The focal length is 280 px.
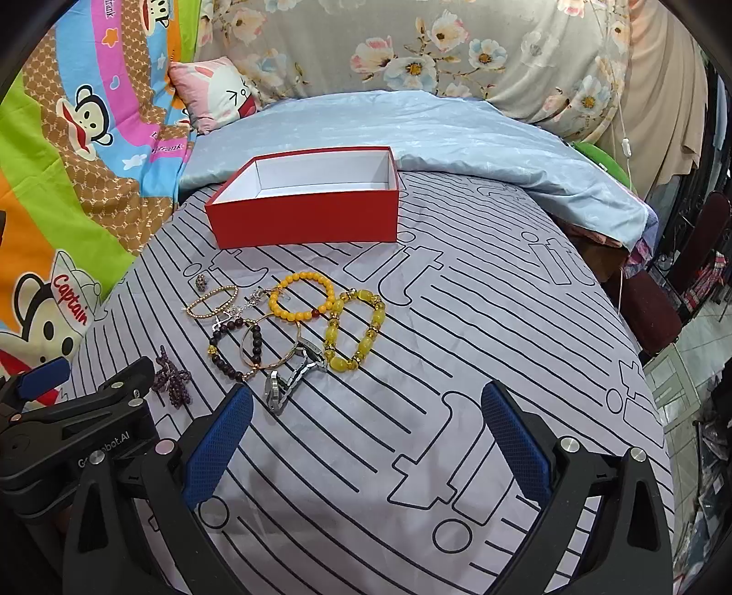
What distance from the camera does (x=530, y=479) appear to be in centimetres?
6.3

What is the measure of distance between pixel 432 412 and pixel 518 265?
208 millimetres

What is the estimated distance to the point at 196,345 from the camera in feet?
0.763

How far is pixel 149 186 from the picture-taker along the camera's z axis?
0.426m

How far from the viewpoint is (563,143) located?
810 mm

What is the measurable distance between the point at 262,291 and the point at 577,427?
31.7 centimetres

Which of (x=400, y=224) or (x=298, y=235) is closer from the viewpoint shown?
(x=298, y=235)

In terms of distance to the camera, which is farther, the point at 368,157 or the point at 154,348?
the point at 368,157

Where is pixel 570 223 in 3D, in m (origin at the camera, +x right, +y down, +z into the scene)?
(0.429, -0.179, 0.469)

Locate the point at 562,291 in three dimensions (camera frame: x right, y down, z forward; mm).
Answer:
(221, -19, 266)

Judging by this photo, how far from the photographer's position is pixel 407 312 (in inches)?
10.05

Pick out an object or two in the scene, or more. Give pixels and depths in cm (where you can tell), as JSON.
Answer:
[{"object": "gold bead bracelet", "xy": [212, 299]}, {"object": "purple bead strand", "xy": [172, 377]}, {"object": "dark bead bracelet", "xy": [233, 346]}, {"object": "pale blue blanket", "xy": [411, 132], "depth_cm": 57.5}, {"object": "yellow chunky bracelet", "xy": [354, 330]}, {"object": "orange bead bracelet", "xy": [303, 294]}]

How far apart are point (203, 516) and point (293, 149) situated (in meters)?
0.586

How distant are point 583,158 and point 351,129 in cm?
83.2

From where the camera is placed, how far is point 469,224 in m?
0.353

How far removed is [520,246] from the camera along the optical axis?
1.044ft

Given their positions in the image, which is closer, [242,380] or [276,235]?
[242,380]

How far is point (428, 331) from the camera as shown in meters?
0.241
